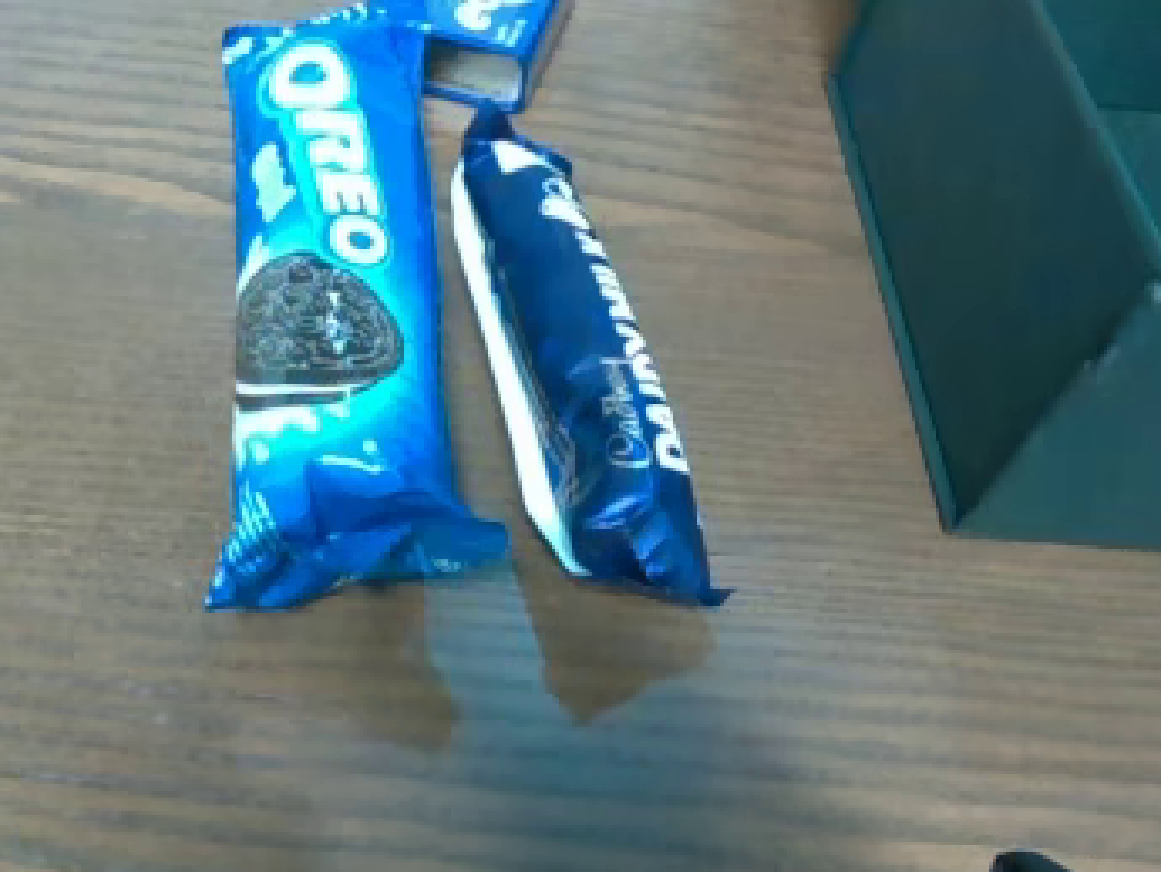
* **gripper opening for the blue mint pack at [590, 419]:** 4 centimeters
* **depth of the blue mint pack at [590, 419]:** 23 centimeters
